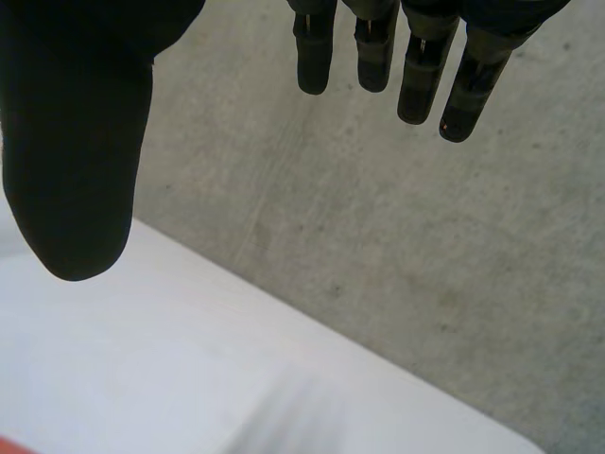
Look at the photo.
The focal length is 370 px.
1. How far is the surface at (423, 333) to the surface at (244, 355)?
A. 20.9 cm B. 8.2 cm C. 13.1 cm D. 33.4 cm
D. 33.4 cm
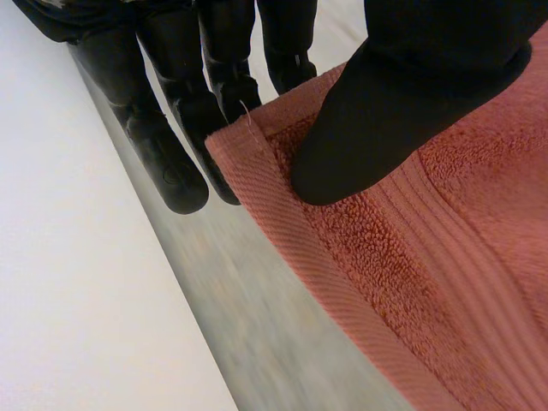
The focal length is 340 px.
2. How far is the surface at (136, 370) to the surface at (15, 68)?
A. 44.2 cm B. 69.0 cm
B. 69.0 cm
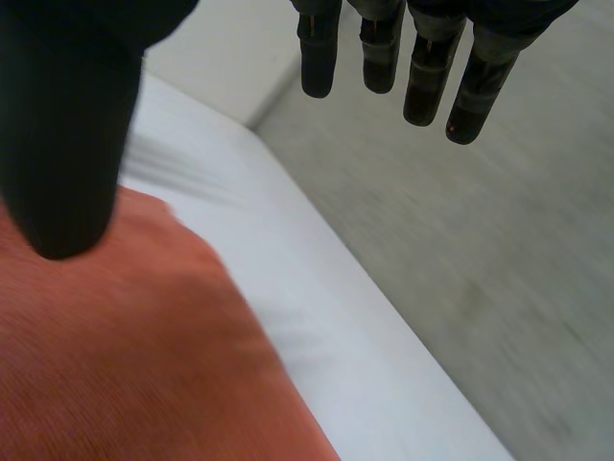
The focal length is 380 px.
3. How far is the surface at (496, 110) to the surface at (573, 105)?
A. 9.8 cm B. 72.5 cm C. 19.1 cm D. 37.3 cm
A. 9.8 cm
